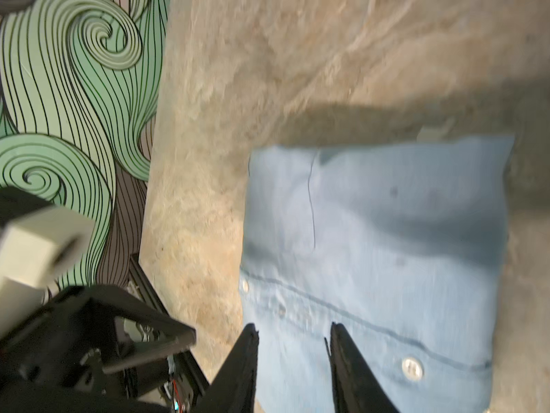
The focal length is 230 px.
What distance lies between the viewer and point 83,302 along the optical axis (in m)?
0.18

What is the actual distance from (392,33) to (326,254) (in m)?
0.17

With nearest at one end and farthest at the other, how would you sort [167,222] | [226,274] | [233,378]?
[233,378]
[226,274]
[167,222]

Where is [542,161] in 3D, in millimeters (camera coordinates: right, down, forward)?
(152, -24, 120)

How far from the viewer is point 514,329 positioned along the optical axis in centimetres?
12.8

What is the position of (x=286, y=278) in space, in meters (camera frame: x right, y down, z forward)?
(0.011, 0.057, 0.199)

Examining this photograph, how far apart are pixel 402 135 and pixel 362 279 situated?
10.8cm

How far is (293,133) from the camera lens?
25.3 centimetres

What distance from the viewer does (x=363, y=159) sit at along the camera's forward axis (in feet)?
0.46

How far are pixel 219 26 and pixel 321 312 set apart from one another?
1.303ft

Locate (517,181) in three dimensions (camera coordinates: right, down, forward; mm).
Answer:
(145, -14, 127)

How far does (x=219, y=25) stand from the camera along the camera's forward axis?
1.174 feet

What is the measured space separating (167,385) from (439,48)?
23.33 inches

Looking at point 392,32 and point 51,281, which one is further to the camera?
point 392,32

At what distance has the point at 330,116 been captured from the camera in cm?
21.9

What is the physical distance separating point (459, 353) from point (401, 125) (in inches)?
5.69

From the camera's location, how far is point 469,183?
0.363 ft

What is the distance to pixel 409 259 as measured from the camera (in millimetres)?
128

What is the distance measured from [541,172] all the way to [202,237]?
0.39 metres

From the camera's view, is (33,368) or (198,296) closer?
(33,368)

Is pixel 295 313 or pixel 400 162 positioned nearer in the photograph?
pixel 400 162

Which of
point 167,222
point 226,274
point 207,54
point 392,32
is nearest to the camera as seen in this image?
point 392,32

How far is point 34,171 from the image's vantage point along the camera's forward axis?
0.50 meters
